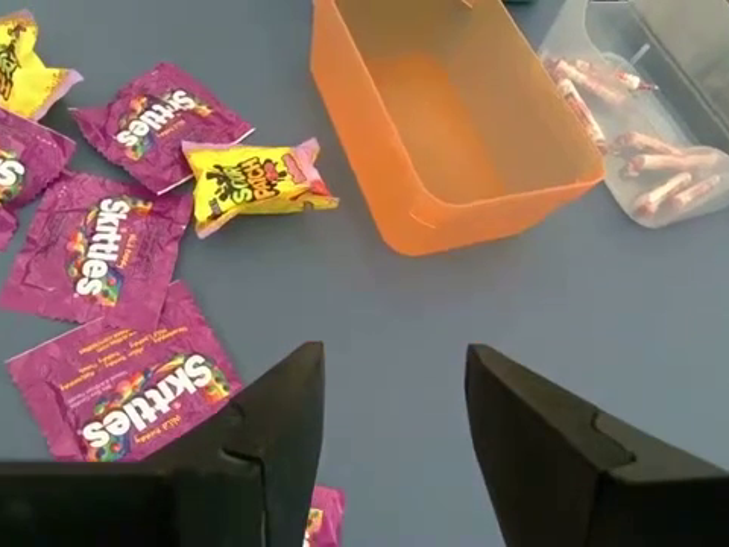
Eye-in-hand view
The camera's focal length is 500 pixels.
The orange bin at (450, 129) is the target; the vertical direction the loose candy at (107, 260) needs to travel in the image is up.
direction to move the orange bin at (450, 129) to reach the loose candy at (107, 260), left or right: left
the orange bin at (450, 129) is the destination; in depth from the camera, the loose candy at (107, 260) goes farther
